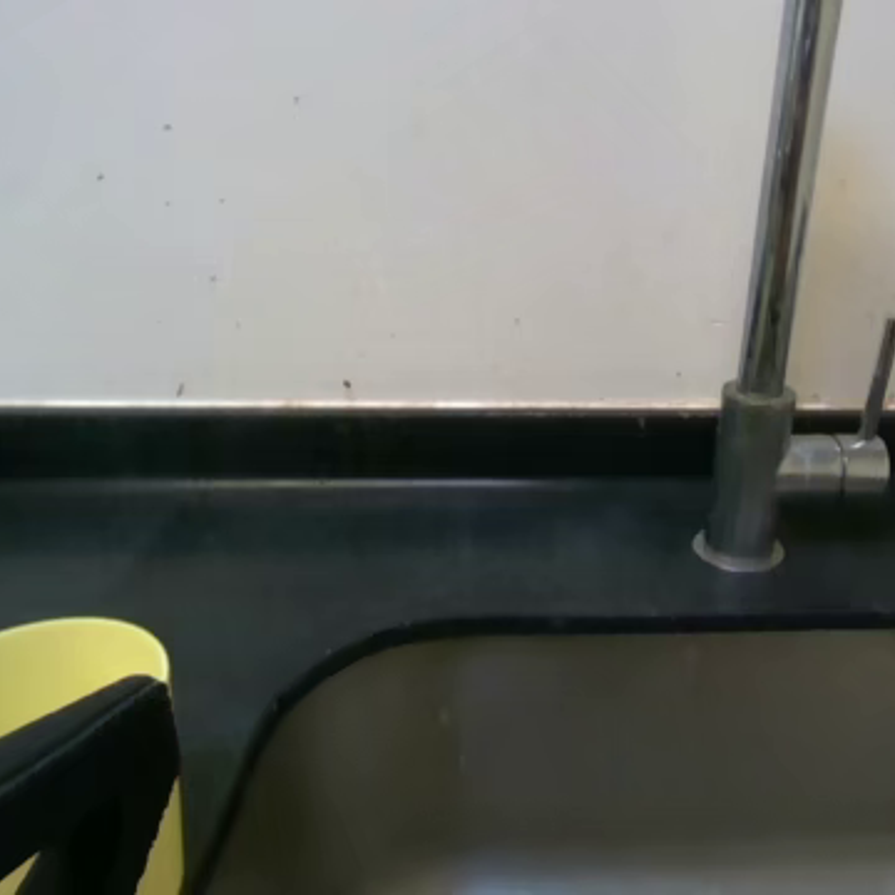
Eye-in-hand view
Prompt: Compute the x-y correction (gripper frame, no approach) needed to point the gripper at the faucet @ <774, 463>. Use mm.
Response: Move 98 mm right and 123 mm down.

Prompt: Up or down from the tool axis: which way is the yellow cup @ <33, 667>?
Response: You'd move down.

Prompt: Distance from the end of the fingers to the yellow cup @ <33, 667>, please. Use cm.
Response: The yellow cup @ <33, 667> is 23 cm away.

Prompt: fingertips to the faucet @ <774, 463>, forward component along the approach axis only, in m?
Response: Estimated 0.29 m.

